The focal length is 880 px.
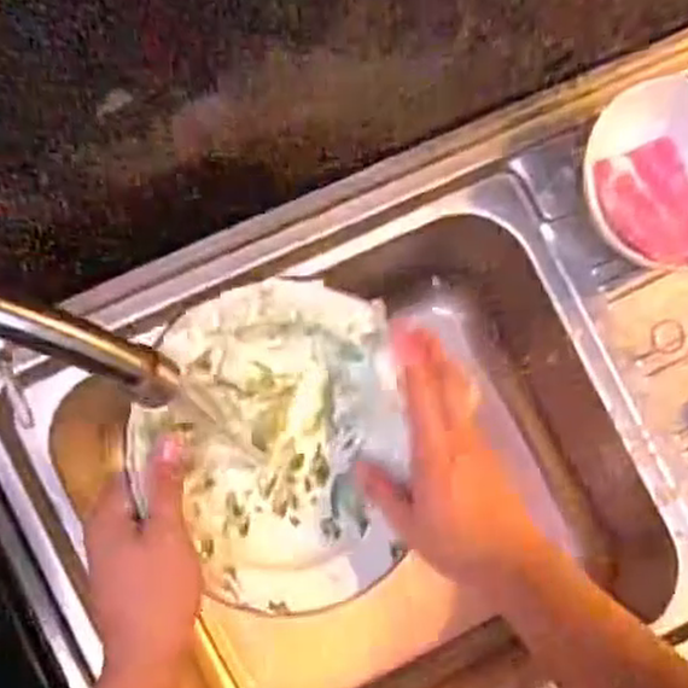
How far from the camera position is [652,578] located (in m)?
0.881

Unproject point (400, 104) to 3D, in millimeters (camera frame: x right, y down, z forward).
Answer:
(47, -190, 750)

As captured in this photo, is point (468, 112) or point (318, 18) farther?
point (468, 112)

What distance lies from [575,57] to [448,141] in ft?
0.436

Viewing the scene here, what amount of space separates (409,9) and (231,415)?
35.7 centimetres

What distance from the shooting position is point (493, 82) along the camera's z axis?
2.546 ft

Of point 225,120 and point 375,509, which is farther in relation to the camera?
point 225,120

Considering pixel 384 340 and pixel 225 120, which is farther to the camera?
pixel 225 120

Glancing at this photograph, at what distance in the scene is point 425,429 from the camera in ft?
1.955

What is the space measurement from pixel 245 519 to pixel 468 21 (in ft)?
1.452

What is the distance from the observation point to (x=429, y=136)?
0.773 m

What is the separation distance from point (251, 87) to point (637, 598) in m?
0.625

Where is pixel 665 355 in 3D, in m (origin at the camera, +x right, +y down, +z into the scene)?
(0.271, 0.011, 0.736)

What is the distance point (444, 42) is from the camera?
75.2 cm

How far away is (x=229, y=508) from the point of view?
22.91 inches

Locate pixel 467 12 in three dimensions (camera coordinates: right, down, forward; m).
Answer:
(0.101, -0.260, 0.748)

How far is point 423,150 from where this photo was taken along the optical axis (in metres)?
0.766

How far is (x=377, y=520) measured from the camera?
0.610 m

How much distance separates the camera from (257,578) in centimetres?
57.9

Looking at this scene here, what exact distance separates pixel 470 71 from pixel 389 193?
0.401 feet

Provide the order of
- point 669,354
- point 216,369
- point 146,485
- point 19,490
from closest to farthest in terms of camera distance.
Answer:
1. point 146,485
2. point 216,369
3. point 19,490
4. point 669,354

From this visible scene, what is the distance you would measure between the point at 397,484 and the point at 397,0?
377 mm

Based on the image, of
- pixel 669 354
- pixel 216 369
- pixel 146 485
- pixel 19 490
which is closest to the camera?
pixel 146 485
